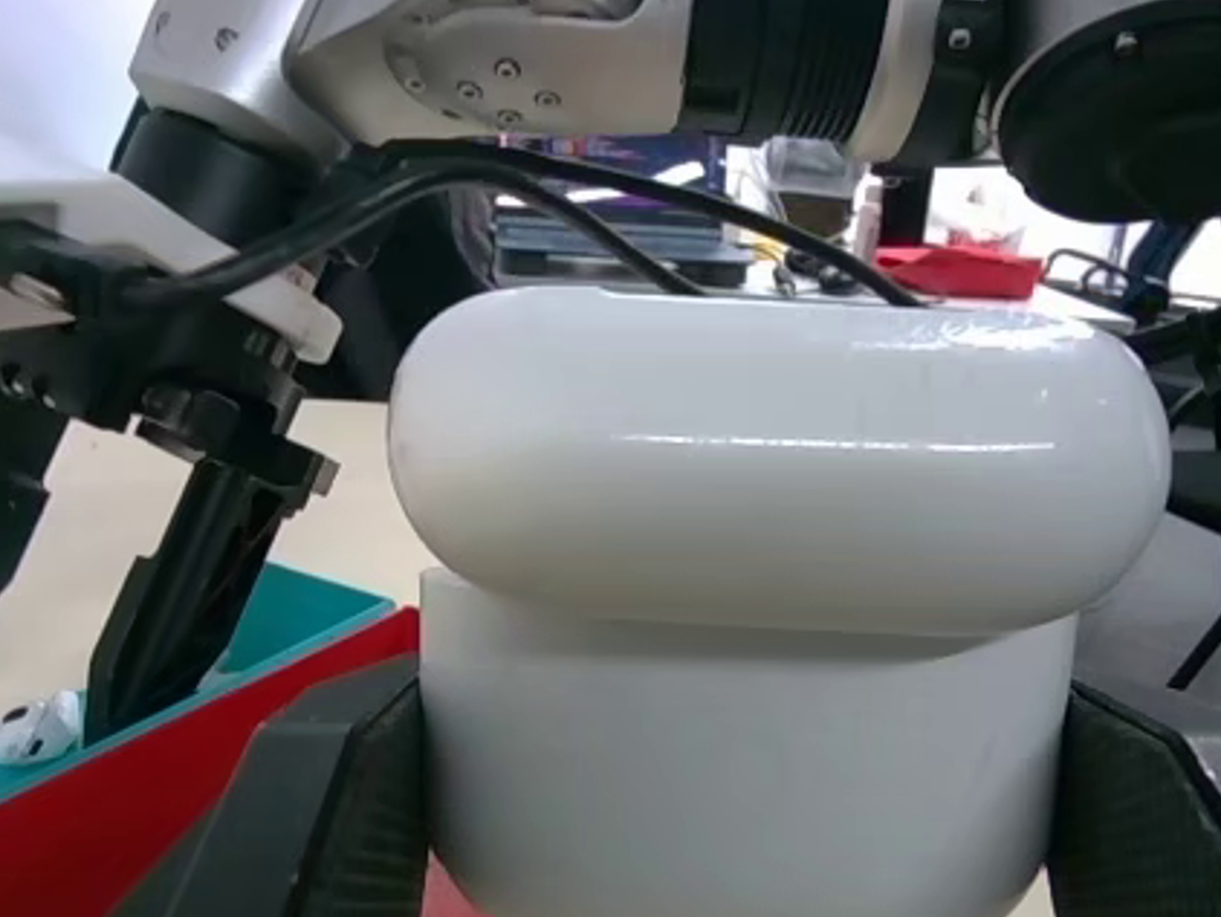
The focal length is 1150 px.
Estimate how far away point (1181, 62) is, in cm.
22.5
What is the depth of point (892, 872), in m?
0.09
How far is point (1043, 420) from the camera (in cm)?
7.4
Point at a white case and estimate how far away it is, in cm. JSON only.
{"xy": [771, 620], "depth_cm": 7.8}
